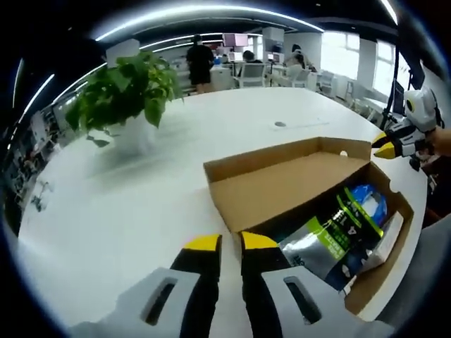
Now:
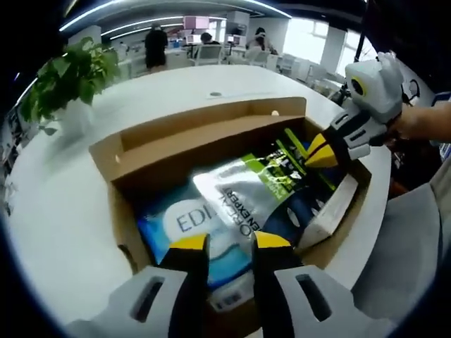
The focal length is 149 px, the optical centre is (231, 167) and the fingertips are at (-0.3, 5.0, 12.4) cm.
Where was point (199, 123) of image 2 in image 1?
[279, 160]
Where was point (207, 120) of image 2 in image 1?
[286, 157]
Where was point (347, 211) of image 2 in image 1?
[394, 245]
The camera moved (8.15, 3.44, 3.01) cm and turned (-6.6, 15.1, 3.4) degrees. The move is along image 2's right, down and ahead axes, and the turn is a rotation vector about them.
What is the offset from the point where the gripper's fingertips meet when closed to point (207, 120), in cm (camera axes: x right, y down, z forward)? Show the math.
Same point in image 1: (286, 157)
Lens distortion: too large to triangulate
Depth ≈ 29.6 cm
Right of the camera ≈ -4.9 cm
Down from the camera ≈ -9.8 cm
Offset = (right, down, depth) − fingertips = (-4.9, -9.8, 29.6) − (-0.3, 5.0, 12.4) = (-4.6, -14.8, 17.2) cm
Would the fingertips close on that exact spot? no
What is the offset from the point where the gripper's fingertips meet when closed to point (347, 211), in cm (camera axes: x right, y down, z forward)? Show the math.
Same point in image 1: (394, 245)
Lens distortion: too large to triangulate
Depth ≈ 14.1 cm
Right of the camera ≈ 14.7 cm
Down from the camera ≈ 5.6 cm
Offset = (right, down, depth) − fingertips = (14.7, 5.6, 14.1) − (-0.3, 5.0, 12.4) = (15.0, 0.6, 1.7) cm
Would the fingertips close on that exact spot? no
